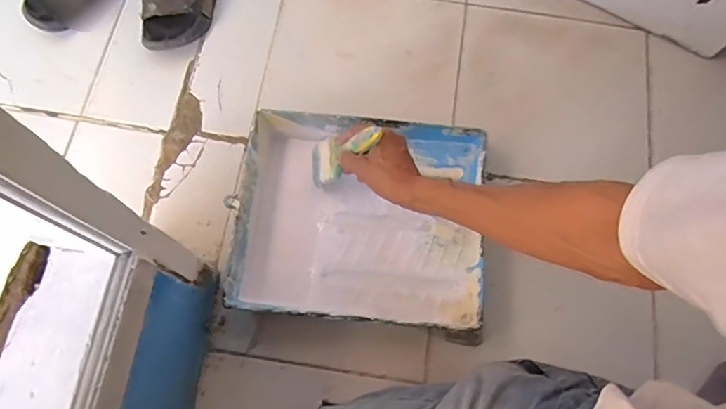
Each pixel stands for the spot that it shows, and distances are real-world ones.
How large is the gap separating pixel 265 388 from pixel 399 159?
0.374 m

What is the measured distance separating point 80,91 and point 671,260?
0.881 metres

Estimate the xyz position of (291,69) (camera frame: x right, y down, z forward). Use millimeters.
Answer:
(-125, -235, 886)

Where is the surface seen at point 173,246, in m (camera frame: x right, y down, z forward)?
(-0.217, 0.048, 0.584)

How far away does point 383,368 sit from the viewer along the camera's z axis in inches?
28.15

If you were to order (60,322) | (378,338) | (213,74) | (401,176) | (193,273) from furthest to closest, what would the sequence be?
1. (213,74)
2. (378,338)
3. (193,273)
4. (401,176)
5. (60,322)

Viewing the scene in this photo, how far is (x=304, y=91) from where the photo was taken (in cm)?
87.8

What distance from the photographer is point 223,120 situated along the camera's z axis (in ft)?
2.748

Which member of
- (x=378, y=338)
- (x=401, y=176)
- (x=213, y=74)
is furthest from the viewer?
(x=213, y=74)

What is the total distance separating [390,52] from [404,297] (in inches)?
17.46

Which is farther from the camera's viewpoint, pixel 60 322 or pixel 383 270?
pixel 383 270

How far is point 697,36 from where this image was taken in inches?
34.90

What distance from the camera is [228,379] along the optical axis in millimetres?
706

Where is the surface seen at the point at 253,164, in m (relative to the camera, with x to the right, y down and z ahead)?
(-0.160, -0.058, 0.742)

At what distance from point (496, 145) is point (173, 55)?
0.575 m

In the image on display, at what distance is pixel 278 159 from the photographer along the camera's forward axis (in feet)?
2.591

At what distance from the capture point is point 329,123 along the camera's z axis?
77.1cm

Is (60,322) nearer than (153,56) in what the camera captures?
Yes

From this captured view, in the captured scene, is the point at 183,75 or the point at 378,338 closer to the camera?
the point at 378,338

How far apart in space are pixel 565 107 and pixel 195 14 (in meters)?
0.652

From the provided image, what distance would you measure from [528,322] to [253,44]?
2.112 ft

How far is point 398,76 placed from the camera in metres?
0.898

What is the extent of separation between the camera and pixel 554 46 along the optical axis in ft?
2.939
